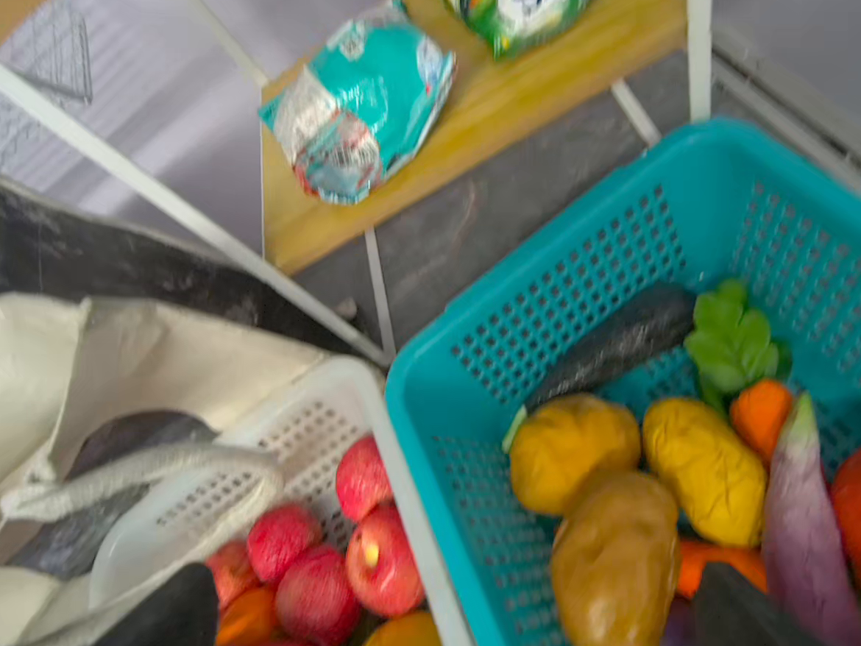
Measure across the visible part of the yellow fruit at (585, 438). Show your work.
Physical size ~ 8.4 cm
Edges: (512, 484), (629, 412)
Apparent size = sqrt((629 - 512)**2 + (484 - 412)**2) = 137 px
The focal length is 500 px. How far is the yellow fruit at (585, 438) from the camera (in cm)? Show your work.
Distance from the camera = focal length * physical size / apparent size = 500 * 8.4 / 137 = 30.7 cm
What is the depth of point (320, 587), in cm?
33.3
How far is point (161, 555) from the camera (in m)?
0.39
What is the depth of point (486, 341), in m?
0.33
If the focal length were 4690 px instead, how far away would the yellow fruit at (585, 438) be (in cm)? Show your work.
Distance from the camera = focal length * physical size / apparent size = 4690 * 8.4 / 137 = 287.6 cm
